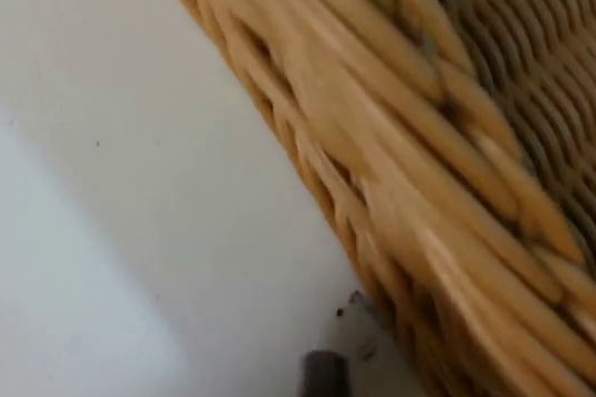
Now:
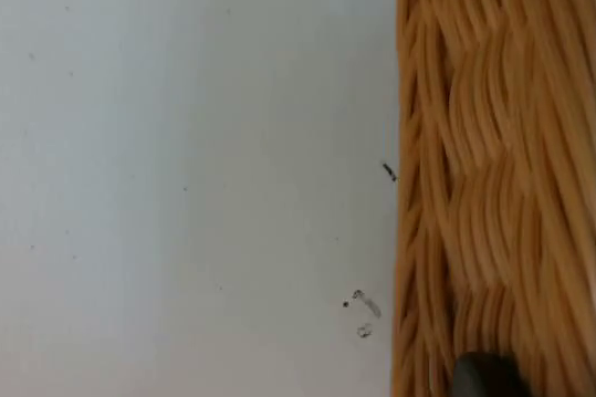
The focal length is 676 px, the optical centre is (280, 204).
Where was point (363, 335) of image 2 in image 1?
[367, 356]
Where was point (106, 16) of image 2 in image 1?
out of view
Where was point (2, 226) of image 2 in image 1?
out of view
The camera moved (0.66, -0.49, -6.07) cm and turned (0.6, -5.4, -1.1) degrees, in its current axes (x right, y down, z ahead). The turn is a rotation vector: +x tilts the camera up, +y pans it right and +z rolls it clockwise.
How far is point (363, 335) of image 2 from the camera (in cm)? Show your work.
In image 1: (367, 356)
Lens distortion: small
With the camera's turn undone = (367, 356) rotated by (-0.6, 5.4, 1.1) degrees = (430, 368)
Disparity in x = 430 - 363 = 67 px
Pixels from centre = 430 - 280 = 150 px
Depth = (focal length × move right - pixels from centre × move ahead) / disparity = (676 × 0.66 - 150 × (-6.07)) / 67 = (446.16 - (-910.5)) / 67 = 1356.66 / 67 = 20.2 cm
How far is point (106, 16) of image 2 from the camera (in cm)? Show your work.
In image 1: out of view, so can't triangulate
Depth ≈ 18.7 cm
